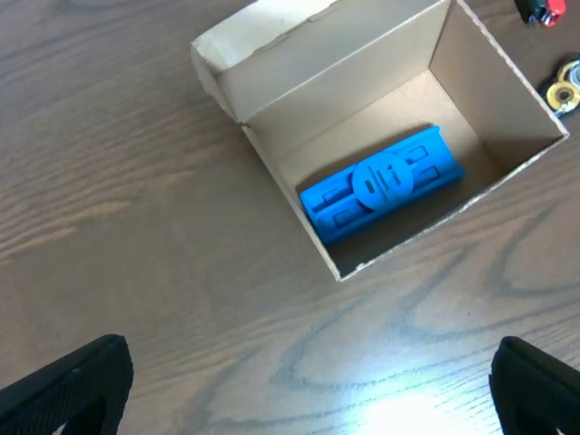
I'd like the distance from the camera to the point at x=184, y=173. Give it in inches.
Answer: 16 inches
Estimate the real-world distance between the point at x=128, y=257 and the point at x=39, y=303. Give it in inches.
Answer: 4 inches
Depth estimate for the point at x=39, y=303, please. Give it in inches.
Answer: 16 inches
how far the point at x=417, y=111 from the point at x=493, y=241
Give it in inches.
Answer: 6 inches
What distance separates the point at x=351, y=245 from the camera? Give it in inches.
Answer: 14 inches
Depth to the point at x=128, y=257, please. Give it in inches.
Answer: 15 inches
